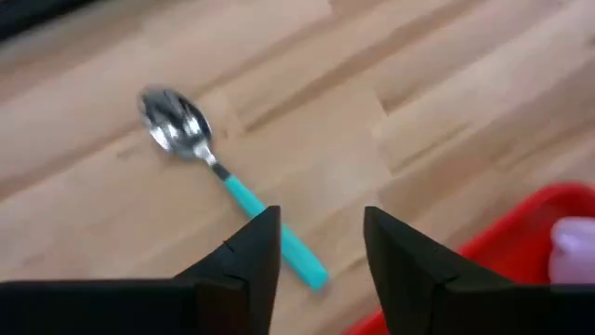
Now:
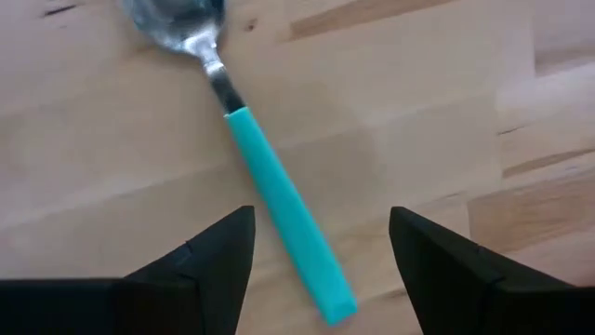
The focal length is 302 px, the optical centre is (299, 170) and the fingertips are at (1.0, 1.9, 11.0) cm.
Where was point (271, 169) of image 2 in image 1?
[254, 204]
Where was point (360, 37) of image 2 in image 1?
[283, 123]
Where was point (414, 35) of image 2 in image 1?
[313, 114]
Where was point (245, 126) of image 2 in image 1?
[235, 185]
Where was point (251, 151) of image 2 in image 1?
[240, 197]
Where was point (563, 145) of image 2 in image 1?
[419, 146]
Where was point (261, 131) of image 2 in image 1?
[244, 186]
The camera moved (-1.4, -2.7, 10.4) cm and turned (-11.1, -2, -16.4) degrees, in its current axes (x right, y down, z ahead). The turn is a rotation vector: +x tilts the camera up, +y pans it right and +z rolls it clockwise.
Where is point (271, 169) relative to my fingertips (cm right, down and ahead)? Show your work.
In image 1: (254, 204)
Lens distortion: small
With the camera's turn undone = (254, 204) rotated by (11.1, 2, 16.4) degrees = (265, 134)
Shift in y = 134 - 169 = -35 px
Pixels from centre = 134 - 170 = -36 px
Depth = (focal length * move down - pixels from centre * move ahead) / shift = (302 * (-2.7) - (-36) * 10.4) / (-35) = (-815.4 - (-374.4)) / (-35) = -441 / (-35) = 12.6 cm
Right of the camera = (x - centre x) * depth / focal length = (271 - 299) * 12.6 / 302 = -1.2 cm
Down from the camera = (y - centre y) * depth / focal length = (169 - 170) * 12.6 / 302 = 0.0 cm
Offset = (right, down, depth) - fingertips = (-1.2, 0.0, 12.6) - (1.0, 1.9, 11.0) = (-2.2, -1.9, 1.6) cm
Between the fingers? no
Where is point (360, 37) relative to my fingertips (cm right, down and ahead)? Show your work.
In image 1: (283, 123)
Lens distortion: small
With the camera's turn undone = (283, 123) rotated by (11.1, 2, 16.4) degrees = (316, 60)
Shift in x = 316 - 360 = -44 px
Pixels from centre = 316 - 299 = 17 px
Depth = (focal length * move right - pixels from centre * move ahead) / shift = (302 * (-1.4) - 17 * 10.4) / (-44) = (-422.8 - 176.8) / (-44) = -599.6 / (-44) = 13.6 cm
Right of the camera = (x - centre x) * depth / focal length = (360 - 299) * 13.6 / 302 = 2.7 cm
Down from the camera = (y - centre y) * depth / focal length = (37 - 170) * 13.6 / 302 = -6.0 cm
Offset = (right, down, depth) - fingertips = (2.7, -6.0, 13.6) - (1.0, 1.9, 11.0) = (1.7, -7.9, 2.6) cm
Between the fingers? no
